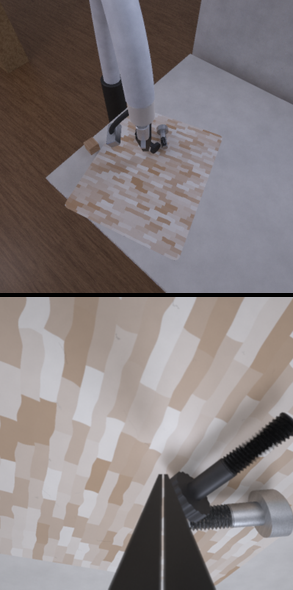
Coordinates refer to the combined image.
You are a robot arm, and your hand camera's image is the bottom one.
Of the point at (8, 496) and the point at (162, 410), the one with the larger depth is the point at (8, 496).
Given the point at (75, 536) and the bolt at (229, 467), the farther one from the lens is the point at (75, 536).
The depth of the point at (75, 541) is 20.7 cm.
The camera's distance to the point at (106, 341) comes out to 10.3 cm.
